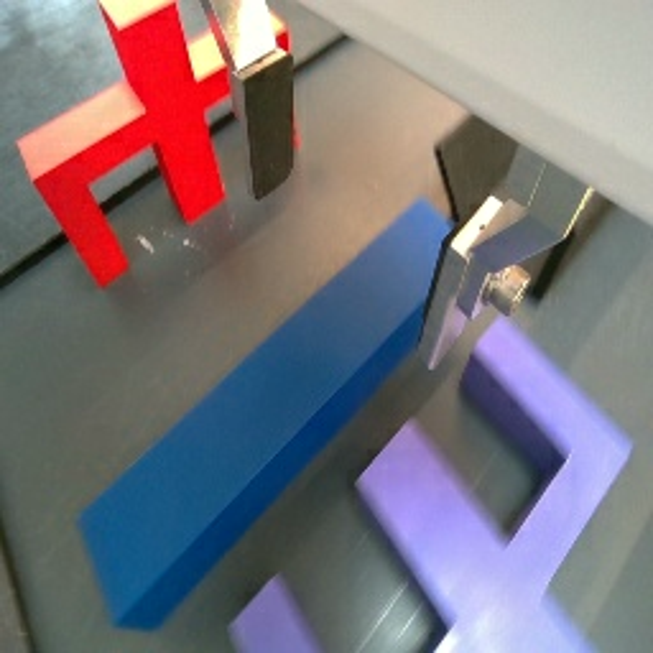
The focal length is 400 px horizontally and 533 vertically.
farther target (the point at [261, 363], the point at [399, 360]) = point at [399, 360]
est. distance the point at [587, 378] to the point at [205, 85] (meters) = 0.244
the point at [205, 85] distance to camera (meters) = 0.229
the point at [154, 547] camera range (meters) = 0.153
